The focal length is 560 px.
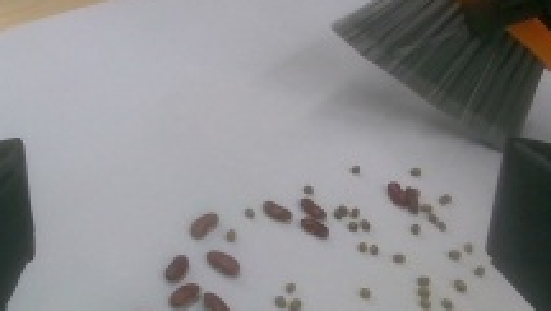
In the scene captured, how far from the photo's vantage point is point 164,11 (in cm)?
44.4

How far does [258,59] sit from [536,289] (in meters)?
0.34

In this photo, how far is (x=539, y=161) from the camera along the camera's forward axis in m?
0.09

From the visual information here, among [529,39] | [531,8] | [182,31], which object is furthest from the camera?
[182,31]

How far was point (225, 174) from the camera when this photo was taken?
0.31m

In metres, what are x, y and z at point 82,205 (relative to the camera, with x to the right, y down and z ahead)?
(-0.096, 0.025, 0.269)

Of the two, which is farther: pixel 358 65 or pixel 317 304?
pixel 358 65

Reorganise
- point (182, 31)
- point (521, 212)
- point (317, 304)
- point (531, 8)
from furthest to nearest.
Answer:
point (182, 31)
point (531, 8)
point (317, 304)
point (521, 212)

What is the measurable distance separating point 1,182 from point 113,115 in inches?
10.13

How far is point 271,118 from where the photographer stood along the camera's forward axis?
14.20 inches

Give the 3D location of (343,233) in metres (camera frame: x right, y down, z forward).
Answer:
(0.034, 0.040, 0.295)

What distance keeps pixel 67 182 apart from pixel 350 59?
0.25 m

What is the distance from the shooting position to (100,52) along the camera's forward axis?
1.238 feet

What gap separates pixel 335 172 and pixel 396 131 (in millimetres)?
69

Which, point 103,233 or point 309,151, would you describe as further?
point 309,151

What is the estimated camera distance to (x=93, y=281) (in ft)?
0.78

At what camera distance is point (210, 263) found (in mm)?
260

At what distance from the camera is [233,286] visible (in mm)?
253

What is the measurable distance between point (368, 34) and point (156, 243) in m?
0.19

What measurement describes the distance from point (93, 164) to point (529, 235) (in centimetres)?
24.3

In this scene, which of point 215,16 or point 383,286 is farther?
point 215,16

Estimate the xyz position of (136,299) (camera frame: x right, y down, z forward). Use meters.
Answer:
(-0.060, 0.062, 0.236)

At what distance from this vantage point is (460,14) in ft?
1.15
